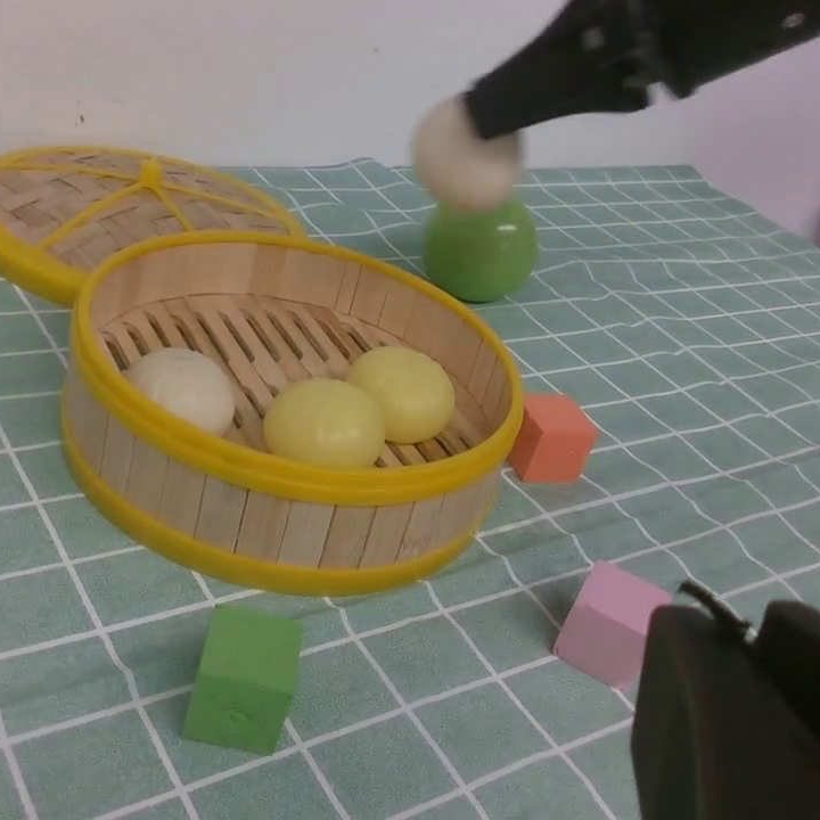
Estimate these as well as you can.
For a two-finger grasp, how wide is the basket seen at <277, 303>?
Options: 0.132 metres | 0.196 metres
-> 0.196 metres
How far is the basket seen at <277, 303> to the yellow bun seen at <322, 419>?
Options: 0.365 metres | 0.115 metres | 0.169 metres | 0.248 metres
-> 0.169 metres
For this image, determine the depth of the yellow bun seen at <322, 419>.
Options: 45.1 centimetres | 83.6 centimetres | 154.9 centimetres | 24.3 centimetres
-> 45.1 centimetres
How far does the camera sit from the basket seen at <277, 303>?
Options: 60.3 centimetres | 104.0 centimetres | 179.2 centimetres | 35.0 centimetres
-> 60.3 centimetres
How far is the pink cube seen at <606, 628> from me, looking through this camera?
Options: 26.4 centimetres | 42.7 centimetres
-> 42.7 centimetres
